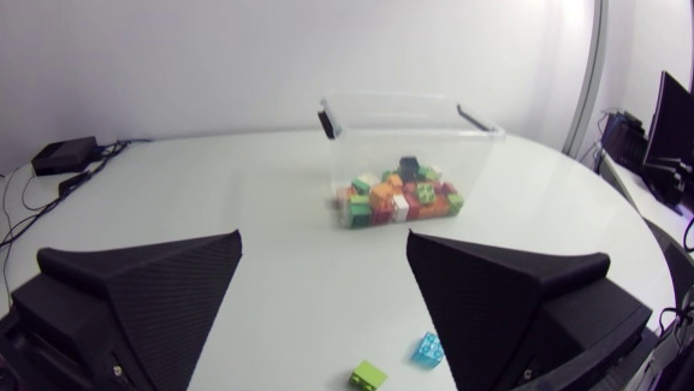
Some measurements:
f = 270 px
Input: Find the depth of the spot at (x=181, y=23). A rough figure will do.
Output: 19 inches or so.
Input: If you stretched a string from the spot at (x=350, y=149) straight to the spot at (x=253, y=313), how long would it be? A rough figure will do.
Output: Estimated: 10 inches.
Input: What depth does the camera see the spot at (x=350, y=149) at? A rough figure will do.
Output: Close to 14 inches.
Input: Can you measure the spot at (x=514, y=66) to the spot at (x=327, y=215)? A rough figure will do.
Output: Somewhere around 35 inches.
